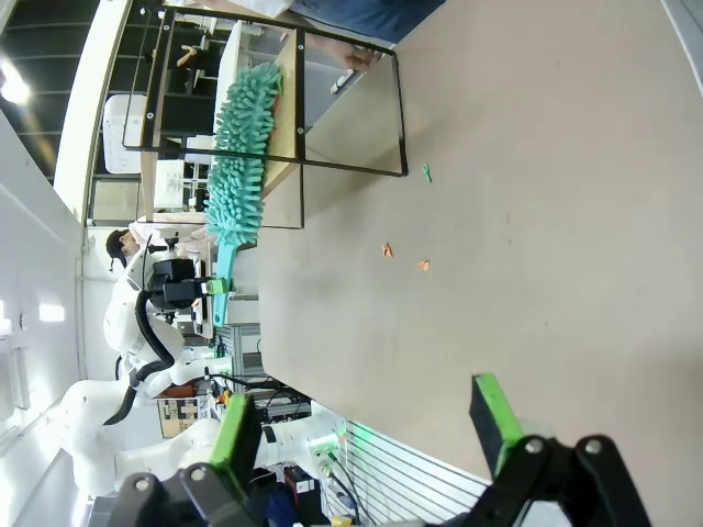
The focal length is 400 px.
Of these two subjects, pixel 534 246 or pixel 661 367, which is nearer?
pixel 661 367

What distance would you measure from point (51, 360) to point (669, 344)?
15.665ft

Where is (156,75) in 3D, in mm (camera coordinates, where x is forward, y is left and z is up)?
(347, 208, 208)

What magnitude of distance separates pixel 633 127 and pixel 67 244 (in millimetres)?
5379

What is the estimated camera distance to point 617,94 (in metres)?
0.251

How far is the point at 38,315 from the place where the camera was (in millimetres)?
3101

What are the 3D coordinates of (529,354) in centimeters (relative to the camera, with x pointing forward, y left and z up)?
(34.7, -17.0, -7.9)

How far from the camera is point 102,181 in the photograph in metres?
4.379

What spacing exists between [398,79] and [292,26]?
175mm

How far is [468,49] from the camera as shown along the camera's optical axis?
406 mm

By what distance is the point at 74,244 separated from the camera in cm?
430.8

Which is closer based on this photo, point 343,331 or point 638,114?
point 638,114

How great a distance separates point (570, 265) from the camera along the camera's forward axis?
0.308m

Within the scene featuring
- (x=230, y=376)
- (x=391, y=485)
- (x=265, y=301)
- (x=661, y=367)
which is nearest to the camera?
(x=661, y=367)

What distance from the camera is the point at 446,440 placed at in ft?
1.481

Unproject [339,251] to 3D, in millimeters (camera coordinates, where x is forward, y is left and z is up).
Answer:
(714, 23, 36)

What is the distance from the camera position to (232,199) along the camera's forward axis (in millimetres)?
551

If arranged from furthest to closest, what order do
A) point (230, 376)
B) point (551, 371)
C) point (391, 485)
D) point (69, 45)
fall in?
point (69, 45) > point (230, 376) > point (391, 485) > point (551, 371)

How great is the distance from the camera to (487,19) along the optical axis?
373mm

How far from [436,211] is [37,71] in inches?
205.49

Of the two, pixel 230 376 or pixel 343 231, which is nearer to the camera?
pixel 343 231

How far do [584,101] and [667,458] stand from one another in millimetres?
304

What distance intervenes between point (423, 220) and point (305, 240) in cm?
41.1
